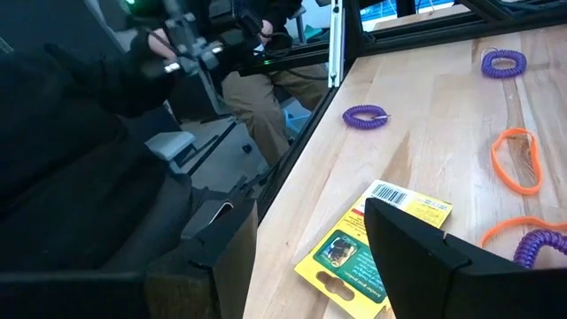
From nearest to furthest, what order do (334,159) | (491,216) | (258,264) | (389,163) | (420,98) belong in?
1. (491,216)
2. (258,264)
3. (389,163)
4. (334,159)
5. (420,98)

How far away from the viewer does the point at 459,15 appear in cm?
47.0

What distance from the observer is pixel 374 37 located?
515mm

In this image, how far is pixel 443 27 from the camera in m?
0.477

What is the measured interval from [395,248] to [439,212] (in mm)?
166

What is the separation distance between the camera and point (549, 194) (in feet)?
0.701

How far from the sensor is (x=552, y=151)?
0.792 feet

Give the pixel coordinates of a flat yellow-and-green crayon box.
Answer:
(363, 244)

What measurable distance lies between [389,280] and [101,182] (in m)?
0.526

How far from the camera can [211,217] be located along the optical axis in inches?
9.57

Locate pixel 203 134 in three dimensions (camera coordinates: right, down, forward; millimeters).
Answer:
(-741, -205, 2460)

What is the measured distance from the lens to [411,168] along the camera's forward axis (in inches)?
11.08

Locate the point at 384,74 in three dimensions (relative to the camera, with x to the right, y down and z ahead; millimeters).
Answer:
(150, -131, 450)

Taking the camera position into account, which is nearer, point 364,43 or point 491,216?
point 491,216

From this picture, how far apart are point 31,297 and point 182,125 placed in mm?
2971

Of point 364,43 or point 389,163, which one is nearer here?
point 389,163

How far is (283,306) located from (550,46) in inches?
17.43

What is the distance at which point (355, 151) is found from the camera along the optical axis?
331mm
